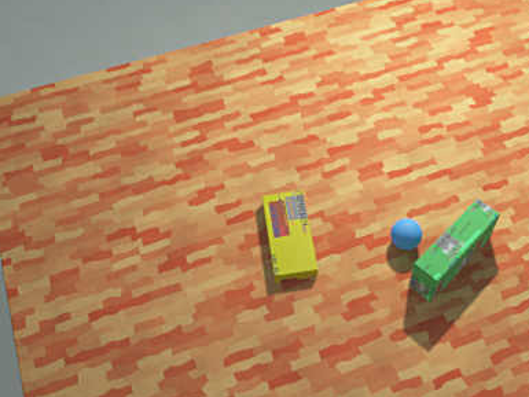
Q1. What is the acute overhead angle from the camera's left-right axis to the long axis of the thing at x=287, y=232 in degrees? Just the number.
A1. 83

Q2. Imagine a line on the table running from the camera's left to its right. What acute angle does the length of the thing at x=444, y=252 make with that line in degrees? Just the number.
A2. 44

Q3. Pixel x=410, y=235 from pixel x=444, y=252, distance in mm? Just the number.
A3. 58

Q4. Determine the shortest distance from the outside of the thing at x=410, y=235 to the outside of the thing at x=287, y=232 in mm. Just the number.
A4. 105

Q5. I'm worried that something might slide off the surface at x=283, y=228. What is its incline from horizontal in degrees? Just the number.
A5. 0

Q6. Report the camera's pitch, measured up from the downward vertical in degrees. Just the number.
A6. 34

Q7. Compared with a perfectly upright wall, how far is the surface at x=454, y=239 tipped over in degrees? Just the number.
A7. 90

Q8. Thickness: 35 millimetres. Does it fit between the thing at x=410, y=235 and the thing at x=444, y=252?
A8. No.

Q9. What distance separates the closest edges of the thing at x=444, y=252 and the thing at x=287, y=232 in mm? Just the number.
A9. 120

